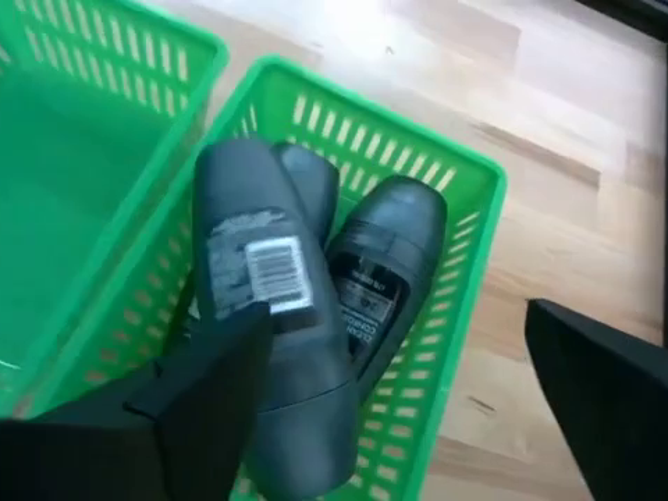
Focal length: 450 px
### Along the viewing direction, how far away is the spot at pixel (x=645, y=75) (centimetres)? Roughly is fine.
30 cm

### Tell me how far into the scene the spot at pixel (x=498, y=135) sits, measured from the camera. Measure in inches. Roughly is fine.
10 in

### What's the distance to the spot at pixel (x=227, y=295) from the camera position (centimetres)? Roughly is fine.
13 cm

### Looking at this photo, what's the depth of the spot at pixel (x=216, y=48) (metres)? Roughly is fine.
0.18 m

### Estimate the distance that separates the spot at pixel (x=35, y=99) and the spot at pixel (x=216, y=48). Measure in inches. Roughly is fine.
4 in

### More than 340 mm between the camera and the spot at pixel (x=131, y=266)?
nope

